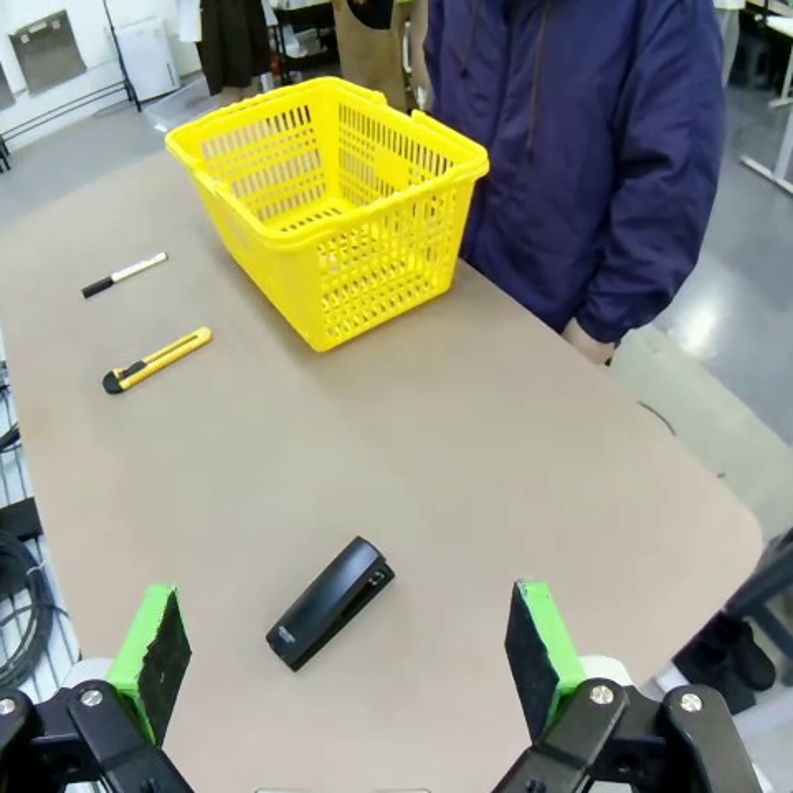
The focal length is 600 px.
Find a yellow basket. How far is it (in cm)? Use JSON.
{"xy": [331, 199], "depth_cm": 85.7}
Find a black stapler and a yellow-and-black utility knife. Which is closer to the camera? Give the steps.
Black stapler: pixel (331, 600), depth ≈ 44.6 cm
Yellow-and-black utility knife: pixel (159, 357), depth ≈ 69.3 cm
Comparison: 44.6 < 69.3
Answer: black stapler
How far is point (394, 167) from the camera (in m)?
0.710
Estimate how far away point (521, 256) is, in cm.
75.6
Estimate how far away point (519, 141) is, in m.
0.670
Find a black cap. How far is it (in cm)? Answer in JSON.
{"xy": [98, 288], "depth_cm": 81.4}
